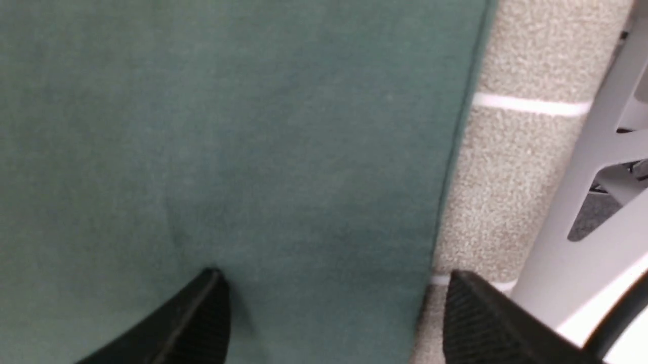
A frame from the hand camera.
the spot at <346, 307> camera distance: 12 cm.
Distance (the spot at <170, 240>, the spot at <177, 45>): 5 cm.
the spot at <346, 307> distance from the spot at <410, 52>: 7 cm.
